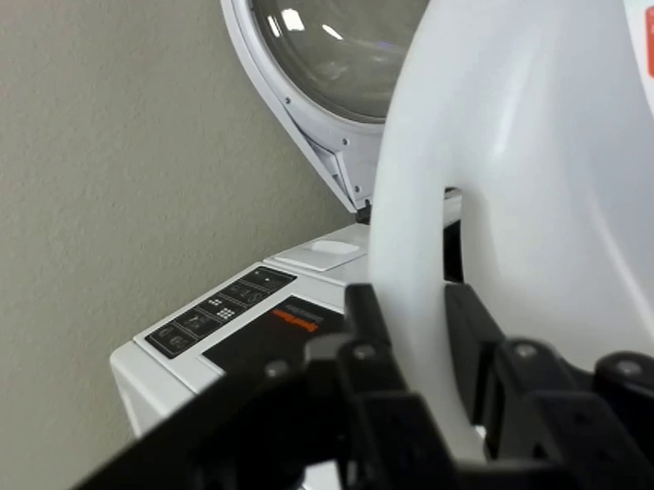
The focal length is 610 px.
Which is nearer to us in this shot, point (428, 293) or point (41, 20)?
=> point (428, 293)
I need to know: is point (10, 269) over 68 inches from the camera? Yes or no?
=> no
How big is the depth gap between point (95, 291) and point (591, 305)? (Unit: inches) Leave out the unit.
=> 25.7
i need the depth for point (578, 264)
(Unit: inches) Leave out the unit.
=> 7.2
What's the camera depth reading for point (39, 181)? (Unit: inches) Leave out the unit.
=> 30.1
Could you work out the distance between point (10, 269) and point (41, 20)? (Unit: inches) Leave out the unit.
=> 12.2
What is the Euclidean distance between point (95, 291) and point (578, 264)? (Unit: inches) Leave out the unit.
=> 30.2
